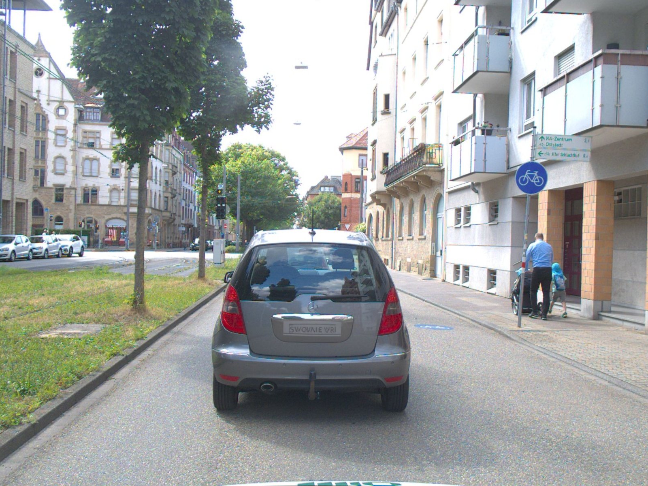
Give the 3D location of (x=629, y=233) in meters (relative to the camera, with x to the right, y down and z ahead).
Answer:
(7.02, -0.22, 15.13)

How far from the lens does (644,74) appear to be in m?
11.5

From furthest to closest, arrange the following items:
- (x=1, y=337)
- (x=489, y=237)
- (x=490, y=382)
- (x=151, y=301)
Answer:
(x=489, y=237) > (x=151, y=301) > (x=1, y=337) > (x=490, y=382)

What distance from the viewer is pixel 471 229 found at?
23.3m

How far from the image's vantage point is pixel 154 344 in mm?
9521

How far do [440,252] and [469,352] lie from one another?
65.7 ft

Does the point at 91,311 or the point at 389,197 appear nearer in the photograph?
the point at 91,311

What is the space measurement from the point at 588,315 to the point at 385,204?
29755 mm

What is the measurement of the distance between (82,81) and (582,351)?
9.68 meters

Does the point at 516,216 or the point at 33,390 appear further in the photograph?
the point at 516,216

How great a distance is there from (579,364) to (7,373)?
23.4 feet

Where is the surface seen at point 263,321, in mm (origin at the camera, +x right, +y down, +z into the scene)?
(-503, 624, 5427)

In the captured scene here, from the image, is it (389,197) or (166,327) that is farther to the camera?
(389,197)

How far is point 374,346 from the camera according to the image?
17.9ft

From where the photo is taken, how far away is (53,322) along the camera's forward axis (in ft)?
35.4

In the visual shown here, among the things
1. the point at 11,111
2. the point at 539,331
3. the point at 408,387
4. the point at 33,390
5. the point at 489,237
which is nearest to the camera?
the point at 408,387

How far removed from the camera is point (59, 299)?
587 inches

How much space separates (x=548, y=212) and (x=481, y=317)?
402cm

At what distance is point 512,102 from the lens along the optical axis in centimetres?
1927

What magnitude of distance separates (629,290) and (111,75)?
12.0m

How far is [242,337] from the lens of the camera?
17.9ft

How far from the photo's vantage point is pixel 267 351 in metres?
5.41

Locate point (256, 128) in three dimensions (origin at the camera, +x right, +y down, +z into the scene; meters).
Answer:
(-2.17, -3.48, 20.78)
